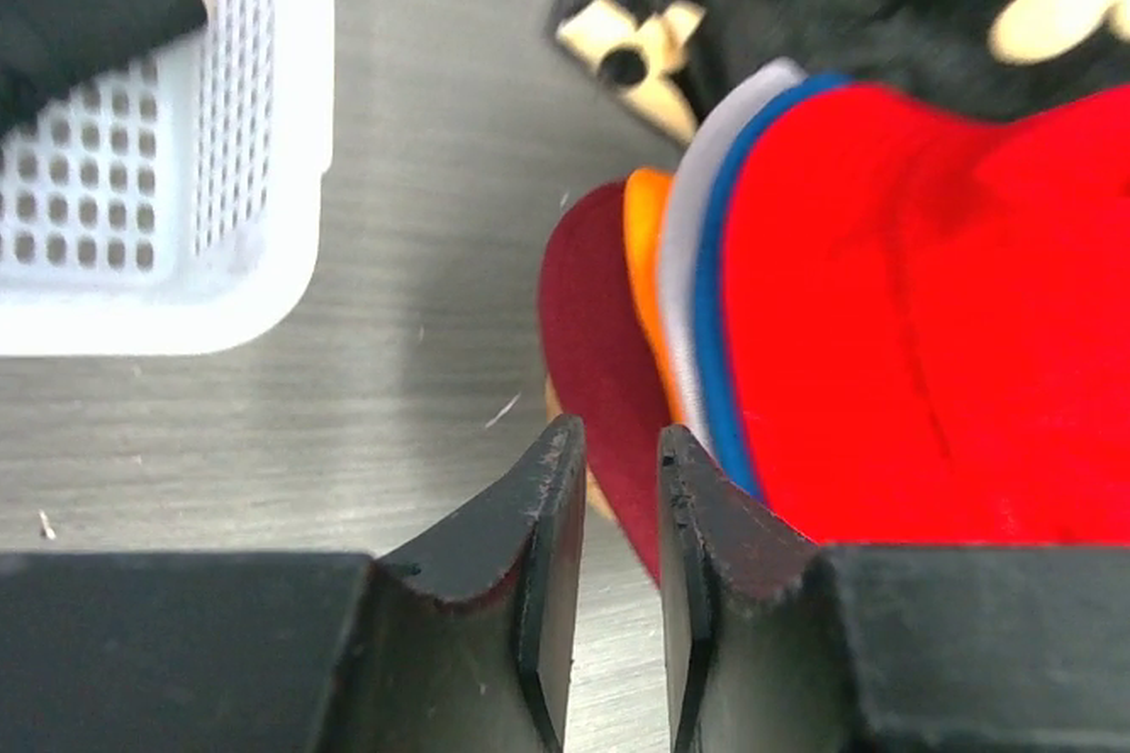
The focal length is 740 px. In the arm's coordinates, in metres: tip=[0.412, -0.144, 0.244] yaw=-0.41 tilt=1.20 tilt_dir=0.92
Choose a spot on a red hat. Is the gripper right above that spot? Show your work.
Red hat: pixel (1044, 287)
Where the gripper would land: (364, 497)
Offset right in the picture: about 0.113 m
Offset up in the picture: about 0.045 m
Picture right, in the arm's axes = (cos(yaw), sin(yaw)) = (cos(-0.41), sin(-0.41)) = (0.917, -0.399)
Picture up, in the arm's axes = (-sin(yaw), cos(yaw)) = (0.399, 0.917)
Move = offset right * picture right + offset up * picture up = 0.113 * (0.917, -0.399) + 0.045 * (0.399, 0.917) = (0.122, -0.004) m
New position = tip + move = (0.412, -0.144) + (0.122, -0.004) = (0.534, -0.148) m
Length of the move = sqrt(0.122^2 + (-0.004)^2) = 0.122 m
Lined up (within 0.02 m)? 0.122 >= 0.02, so no
